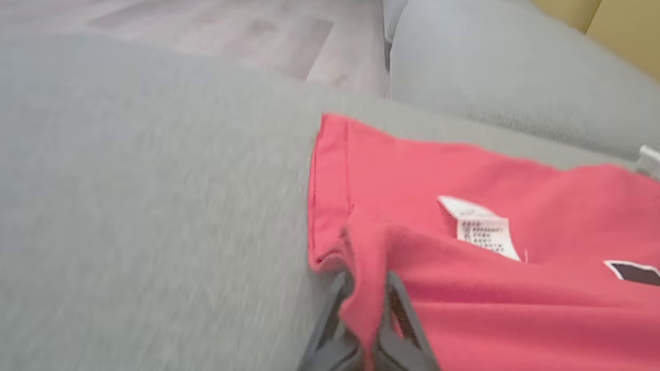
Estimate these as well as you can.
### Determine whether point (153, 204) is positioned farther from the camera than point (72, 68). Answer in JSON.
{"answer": false}

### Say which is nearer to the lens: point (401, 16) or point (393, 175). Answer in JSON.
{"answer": "point (393, 175)"}

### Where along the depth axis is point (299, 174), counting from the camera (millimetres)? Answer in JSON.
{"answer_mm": 236}

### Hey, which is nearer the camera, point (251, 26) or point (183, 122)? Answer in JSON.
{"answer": "point (183, 122)"}

